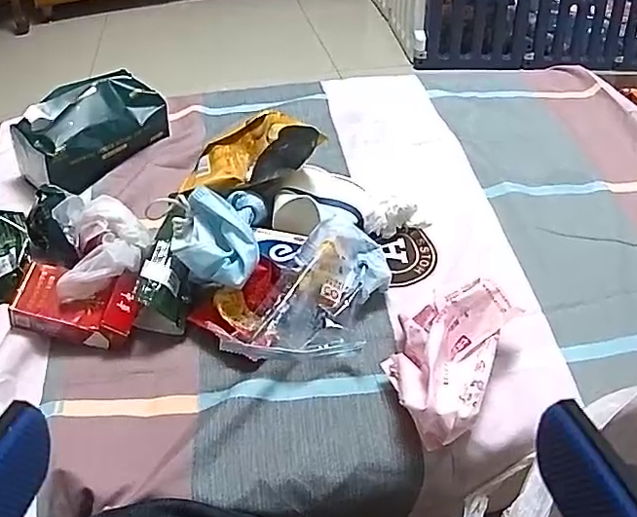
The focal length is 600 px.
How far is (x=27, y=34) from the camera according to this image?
7.152 ft

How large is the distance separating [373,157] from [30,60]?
6.228ft

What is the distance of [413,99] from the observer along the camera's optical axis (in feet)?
2.425

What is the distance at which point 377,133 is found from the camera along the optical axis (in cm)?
67.7

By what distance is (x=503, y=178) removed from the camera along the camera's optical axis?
61.8 centimetres

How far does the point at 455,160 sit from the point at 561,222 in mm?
139

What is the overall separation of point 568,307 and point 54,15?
2.542 meters

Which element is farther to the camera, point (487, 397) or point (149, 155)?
point (149, 155)

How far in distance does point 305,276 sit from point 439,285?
4.84 inches

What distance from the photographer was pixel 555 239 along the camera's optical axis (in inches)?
21.68

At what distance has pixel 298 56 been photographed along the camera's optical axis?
1.940 metres

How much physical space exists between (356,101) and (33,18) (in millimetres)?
2176

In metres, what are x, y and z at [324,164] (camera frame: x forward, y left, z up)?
(0.634, -0.007, 0.101)

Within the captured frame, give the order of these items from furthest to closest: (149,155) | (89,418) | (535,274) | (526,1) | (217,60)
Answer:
(217,60) → (526,1) → (149,155) → (535,274) → (89,418)

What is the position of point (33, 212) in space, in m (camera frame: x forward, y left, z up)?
(0.508, 0.262, 0.041)

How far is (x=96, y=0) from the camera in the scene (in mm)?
2393

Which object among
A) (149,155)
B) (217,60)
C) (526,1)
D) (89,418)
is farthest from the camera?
(217,60)

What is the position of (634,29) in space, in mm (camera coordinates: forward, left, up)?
(1805, -1133, 798)

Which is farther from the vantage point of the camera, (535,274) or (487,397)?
(535,274)

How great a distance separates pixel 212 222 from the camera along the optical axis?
0.459 meters

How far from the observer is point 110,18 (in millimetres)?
2241

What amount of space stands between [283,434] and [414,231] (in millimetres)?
241

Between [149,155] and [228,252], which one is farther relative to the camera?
[149,155]
